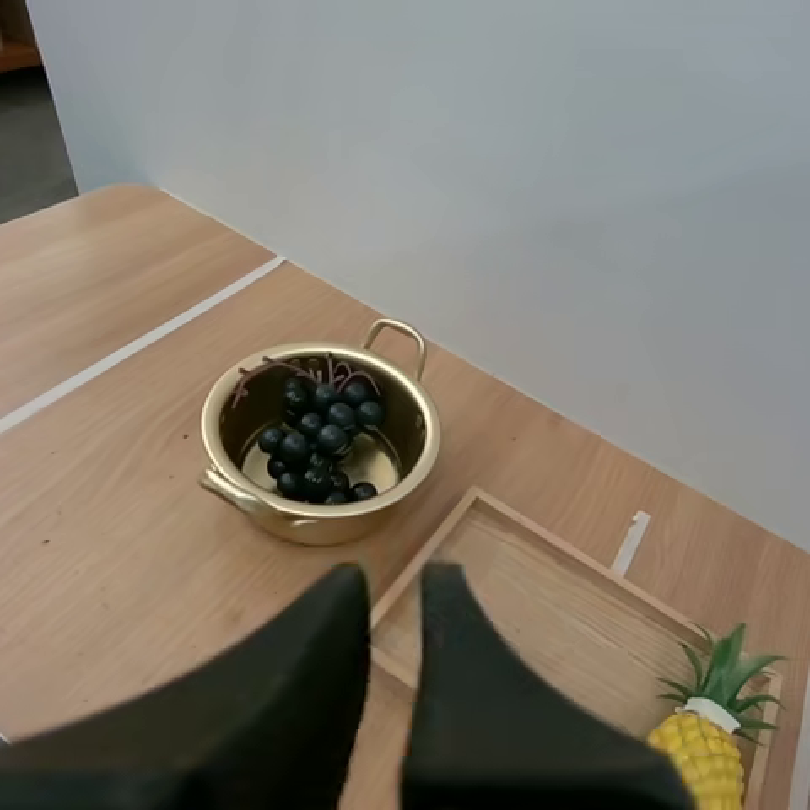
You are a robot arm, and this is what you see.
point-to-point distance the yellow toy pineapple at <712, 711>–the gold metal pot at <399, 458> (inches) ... 11
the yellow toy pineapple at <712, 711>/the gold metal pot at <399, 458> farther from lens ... gold metal pot
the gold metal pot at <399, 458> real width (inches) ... 7
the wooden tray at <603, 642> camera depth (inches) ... 18
